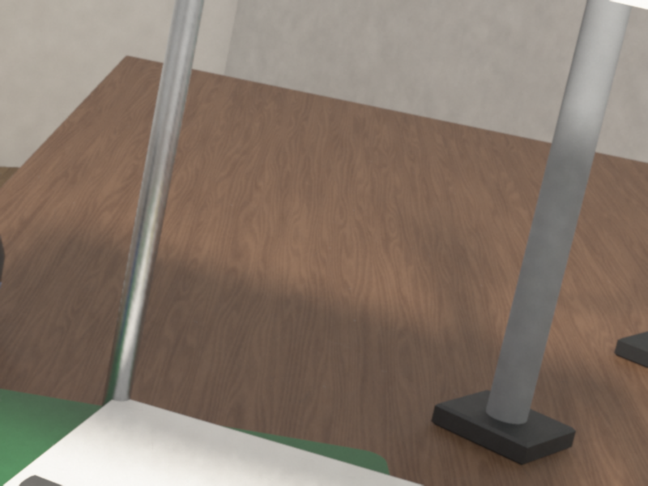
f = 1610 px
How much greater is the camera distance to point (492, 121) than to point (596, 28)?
About 289.8 centimeters.
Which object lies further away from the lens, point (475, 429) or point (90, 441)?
Point (475, 429).
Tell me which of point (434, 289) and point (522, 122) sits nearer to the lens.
Point (434, 289).
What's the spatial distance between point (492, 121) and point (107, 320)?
About 283.3 centimeters.
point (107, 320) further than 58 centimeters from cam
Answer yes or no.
Yes.
